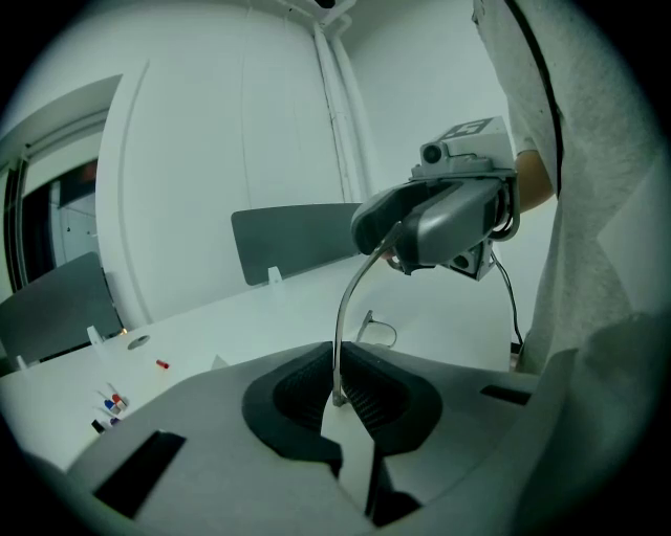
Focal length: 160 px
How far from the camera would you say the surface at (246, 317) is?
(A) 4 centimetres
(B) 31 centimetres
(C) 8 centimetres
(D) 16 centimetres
B

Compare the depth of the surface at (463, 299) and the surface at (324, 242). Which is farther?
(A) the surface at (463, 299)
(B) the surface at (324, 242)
B

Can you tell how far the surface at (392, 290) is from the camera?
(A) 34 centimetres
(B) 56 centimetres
A

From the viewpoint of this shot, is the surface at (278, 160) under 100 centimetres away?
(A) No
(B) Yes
B

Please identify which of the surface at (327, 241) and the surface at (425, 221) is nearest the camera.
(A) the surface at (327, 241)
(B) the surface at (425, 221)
B

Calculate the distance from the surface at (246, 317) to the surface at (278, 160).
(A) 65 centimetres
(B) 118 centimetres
A

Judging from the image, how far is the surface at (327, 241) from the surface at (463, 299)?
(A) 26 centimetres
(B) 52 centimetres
B

